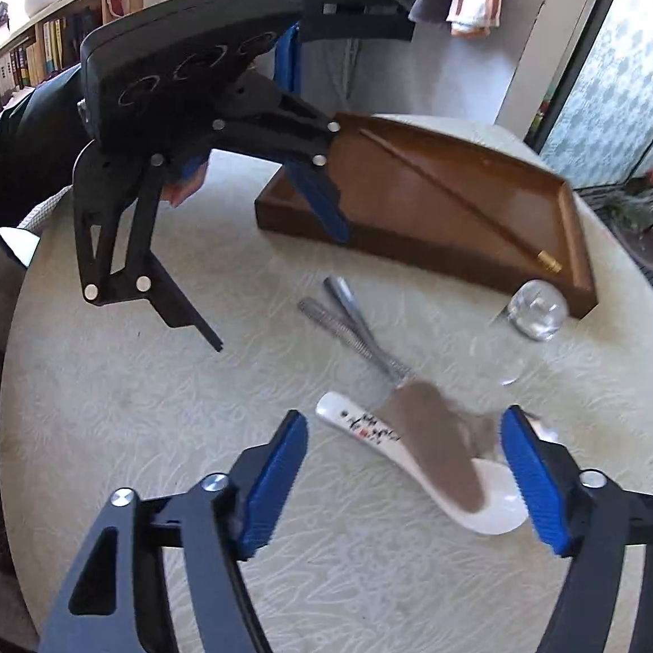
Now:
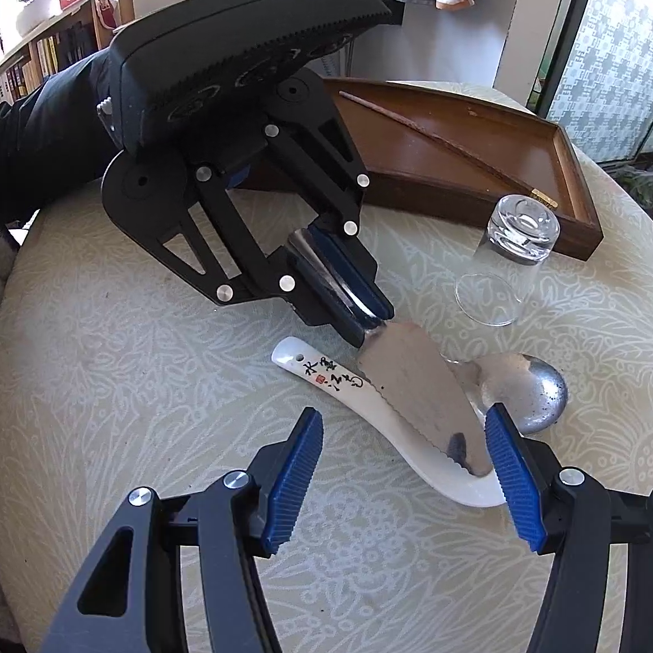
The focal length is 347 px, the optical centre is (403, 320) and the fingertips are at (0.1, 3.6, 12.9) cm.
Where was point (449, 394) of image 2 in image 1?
[465, 442]
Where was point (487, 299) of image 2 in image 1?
[495, 359]
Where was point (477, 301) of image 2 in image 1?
[487, 360]
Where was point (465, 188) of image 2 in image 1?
[478, 249]
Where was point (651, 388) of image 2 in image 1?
[626, 433]
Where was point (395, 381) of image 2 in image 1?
[417, 428]
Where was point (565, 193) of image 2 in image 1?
[566, 252]
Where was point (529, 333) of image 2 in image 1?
[529, 389]
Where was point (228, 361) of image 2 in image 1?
[274, 411]
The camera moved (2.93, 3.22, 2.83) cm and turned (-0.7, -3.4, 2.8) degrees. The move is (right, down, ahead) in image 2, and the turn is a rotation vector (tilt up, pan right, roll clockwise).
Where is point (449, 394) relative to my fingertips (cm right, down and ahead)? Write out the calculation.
Same point in image 1: (465, 442)
Lens distortion: too large to triangulate
Estimated depth: about 15.0 cm
Right of the camera = (x - centre x) * depth / focal length = (449 - 403) * 15.0 / 347 = 2.0 cm
Down from the camera = (y - centre y) * depth / focal length = (394 - 320) * 15.0 / 347 = 3.2 cm
Offset = (right, down, depth) - fingertips = (2.0, 3.2, 15.0) - (0.1, 3.6, 12.9) = (1.9, -0.4, 2.1) cm
Between the fingers? no
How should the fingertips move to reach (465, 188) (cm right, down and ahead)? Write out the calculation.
Same point in image 1: (478, 249)
Lens distortion: too large to triangulate
Estimated depth: about 20.7 cm
Right of the camera: about 4.0 cm
Down from the camera: about -8.4 cm
Offset = (right, down, depth) - fingertips = (4.0, -8.4, 20.7) - (0.1, 3.6, 12.9) = (3.9, -12.0, 7.8) cm
Between the fingers? no
